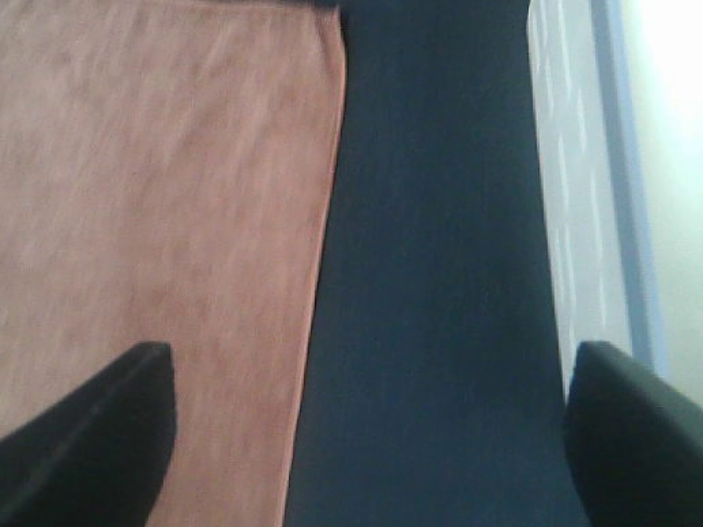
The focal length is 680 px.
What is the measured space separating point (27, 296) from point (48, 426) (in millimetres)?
301

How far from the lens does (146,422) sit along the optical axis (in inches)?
4.25

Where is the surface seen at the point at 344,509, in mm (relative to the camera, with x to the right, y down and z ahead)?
(-3, 118, 338)

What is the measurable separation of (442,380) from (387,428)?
0.117ft

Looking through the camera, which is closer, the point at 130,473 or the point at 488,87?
the point at 130,473

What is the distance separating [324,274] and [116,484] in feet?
0.85

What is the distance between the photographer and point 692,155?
13.98 inches

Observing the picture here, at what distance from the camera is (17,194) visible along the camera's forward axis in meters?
0.37

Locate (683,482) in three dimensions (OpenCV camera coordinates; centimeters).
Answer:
(4.0, 2.6, 8.4)

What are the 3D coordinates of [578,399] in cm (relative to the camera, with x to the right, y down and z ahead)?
(3.8, 2.3, 11.6)

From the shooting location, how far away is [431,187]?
0.36 metres

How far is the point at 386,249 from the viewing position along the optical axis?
1.167ft

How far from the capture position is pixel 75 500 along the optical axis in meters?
0.09

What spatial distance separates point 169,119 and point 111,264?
84 mm

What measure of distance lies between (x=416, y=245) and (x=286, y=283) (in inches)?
2.77

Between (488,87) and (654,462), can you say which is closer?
(654,462)

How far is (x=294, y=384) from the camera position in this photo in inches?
13.77

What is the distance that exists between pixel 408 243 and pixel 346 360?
6.8 centimetres

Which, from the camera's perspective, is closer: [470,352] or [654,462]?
[654,462]

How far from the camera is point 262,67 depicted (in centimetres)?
37.5

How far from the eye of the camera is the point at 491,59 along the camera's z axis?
14.54 inches
